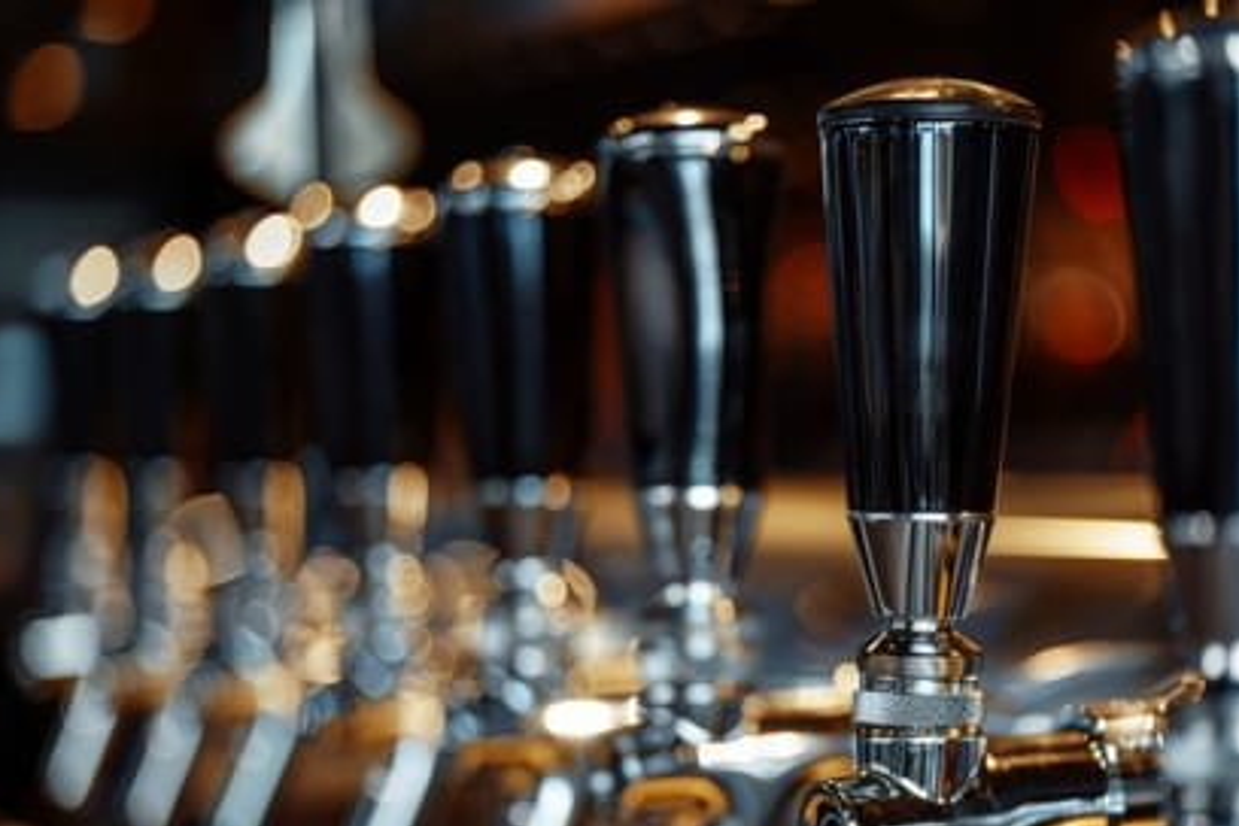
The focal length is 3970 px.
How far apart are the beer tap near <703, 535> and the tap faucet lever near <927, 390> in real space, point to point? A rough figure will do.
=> about 0.17m
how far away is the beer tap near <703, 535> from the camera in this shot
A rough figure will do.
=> about 0.93m
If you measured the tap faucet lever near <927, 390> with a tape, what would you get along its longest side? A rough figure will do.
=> about 0.14m
